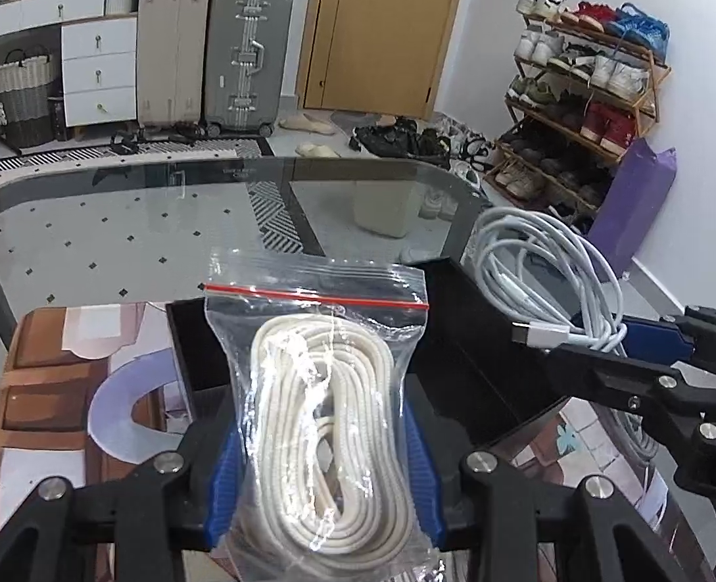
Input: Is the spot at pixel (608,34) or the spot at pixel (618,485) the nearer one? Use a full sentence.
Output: In the depth comparison of the spot at pixel (608,34) and the spot at pixel (618,485), the closer one is the spot at pixel (618,485).
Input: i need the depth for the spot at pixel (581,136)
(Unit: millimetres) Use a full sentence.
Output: The range from the camera to the spot at pixel (581,136) is 1307 millimeters.
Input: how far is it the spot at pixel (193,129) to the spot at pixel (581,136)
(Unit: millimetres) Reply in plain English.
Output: Straight-line distance, the spot at pixel (193,129) to the spot at pixel (581,136): 1654 millimeters.
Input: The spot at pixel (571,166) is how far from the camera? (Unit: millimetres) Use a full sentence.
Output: From the viewpoint of this photo, the spot at pixel (571,166) is 1447 millimeters away.
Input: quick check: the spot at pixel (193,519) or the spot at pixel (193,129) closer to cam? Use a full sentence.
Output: In this photo, of the spot at pixel (193,519) and the spot at pixel (193,129), the one closer to the camera is the spot at pixel (193,519).
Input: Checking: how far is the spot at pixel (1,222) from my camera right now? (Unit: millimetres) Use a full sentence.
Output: The spot at pixel (1,222) lies at roughly 345 millimeters from the camera.
